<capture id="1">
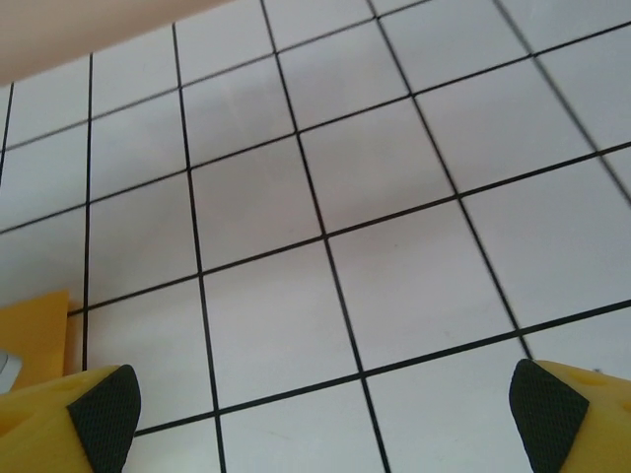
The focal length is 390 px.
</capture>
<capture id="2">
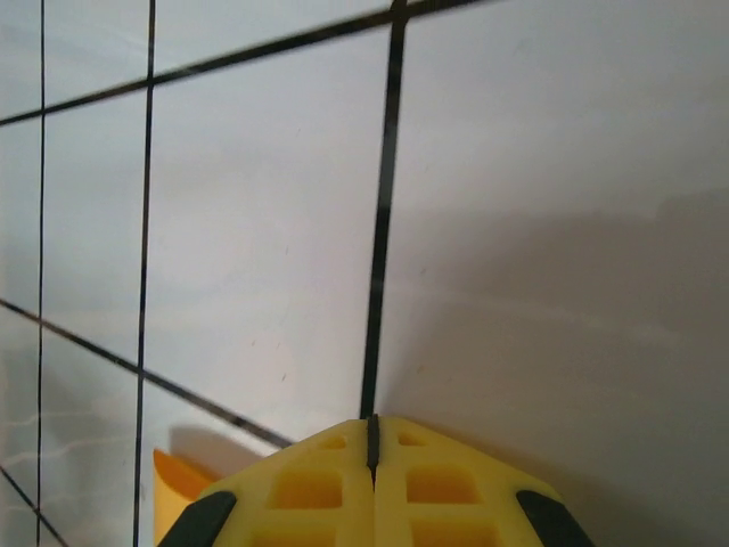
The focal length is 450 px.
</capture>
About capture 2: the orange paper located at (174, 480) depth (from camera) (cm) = 13
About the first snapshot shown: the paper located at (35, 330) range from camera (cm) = 30
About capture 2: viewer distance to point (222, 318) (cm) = 13
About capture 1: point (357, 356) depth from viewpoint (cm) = 25
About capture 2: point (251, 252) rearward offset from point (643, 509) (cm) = 5
